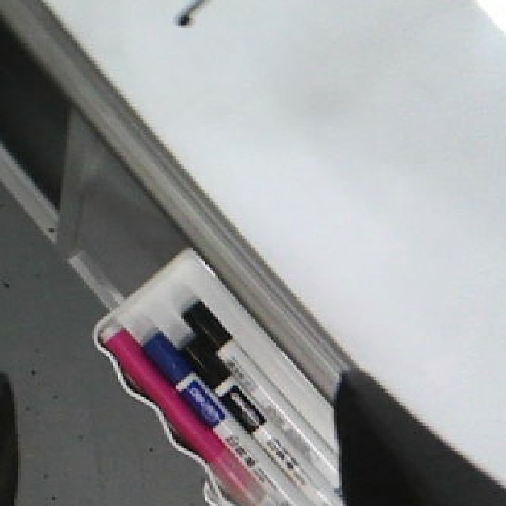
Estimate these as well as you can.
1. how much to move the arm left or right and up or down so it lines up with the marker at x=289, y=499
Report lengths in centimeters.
6.0 to the right, 22.3 down
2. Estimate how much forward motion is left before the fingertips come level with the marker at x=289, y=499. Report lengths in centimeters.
24.2
